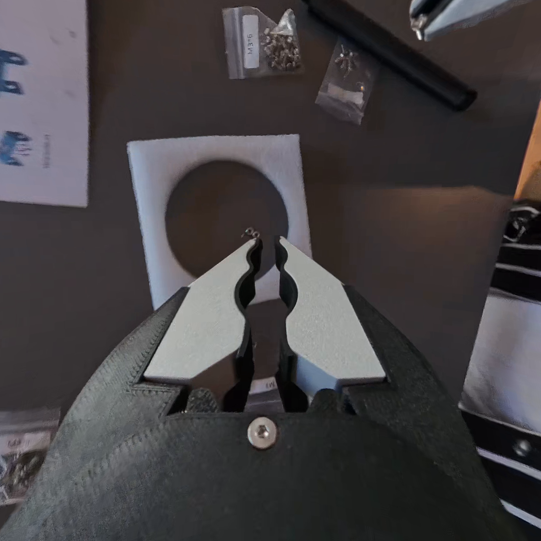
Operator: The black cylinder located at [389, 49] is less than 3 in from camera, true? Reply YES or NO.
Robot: NO
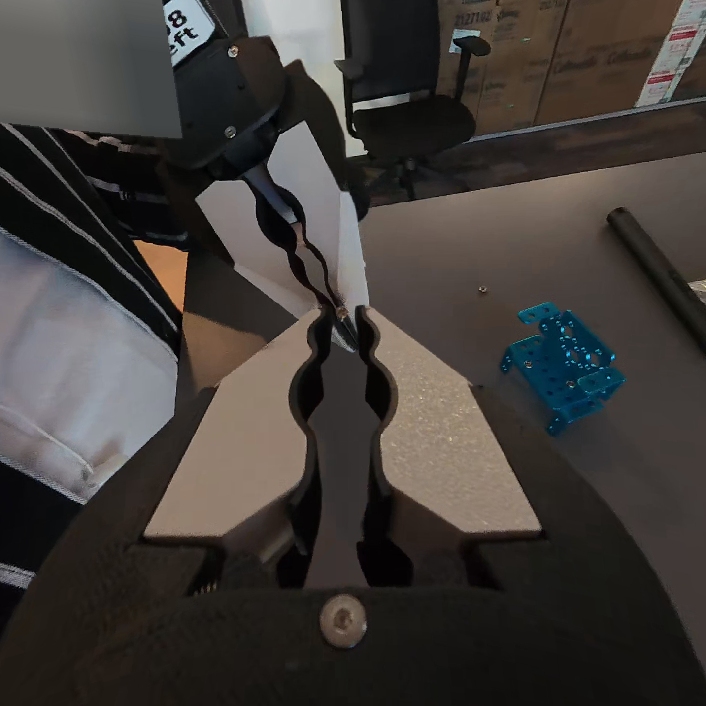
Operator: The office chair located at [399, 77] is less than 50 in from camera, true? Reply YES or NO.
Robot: NO
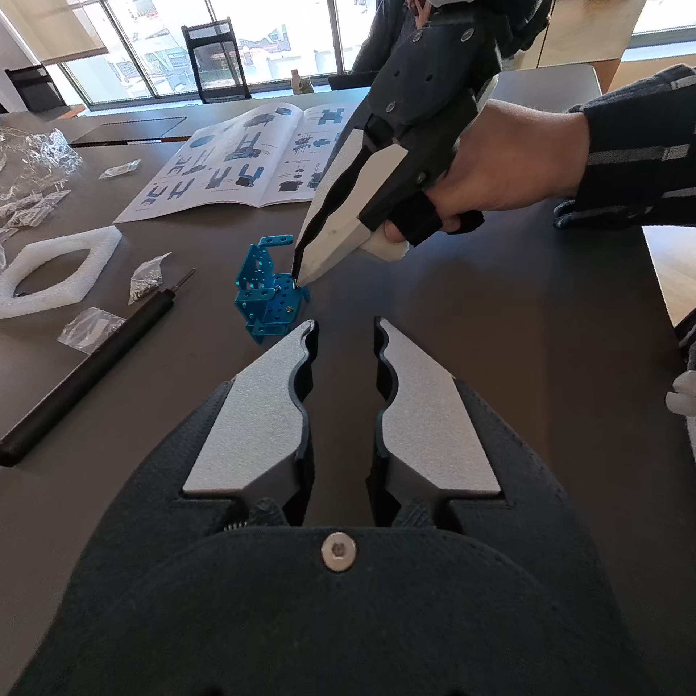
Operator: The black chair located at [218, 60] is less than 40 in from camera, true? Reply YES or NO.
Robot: NO
